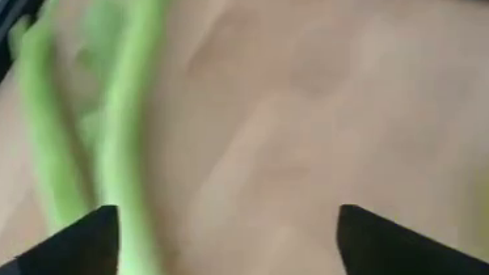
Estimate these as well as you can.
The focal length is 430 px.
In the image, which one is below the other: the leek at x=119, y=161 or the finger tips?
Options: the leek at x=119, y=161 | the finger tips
the finger tips
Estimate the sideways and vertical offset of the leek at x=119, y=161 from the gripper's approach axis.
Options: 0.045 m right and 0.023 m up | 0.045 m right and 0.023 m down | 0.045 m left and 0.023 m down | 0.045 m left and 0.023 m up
0.045 m left and 0.023 m down
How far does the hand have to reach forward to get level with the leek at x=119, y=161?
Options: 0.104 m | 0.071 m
0.104 m
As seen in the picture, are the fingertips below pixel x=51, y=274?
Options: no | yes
no
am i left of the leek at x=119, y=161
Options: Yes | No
No
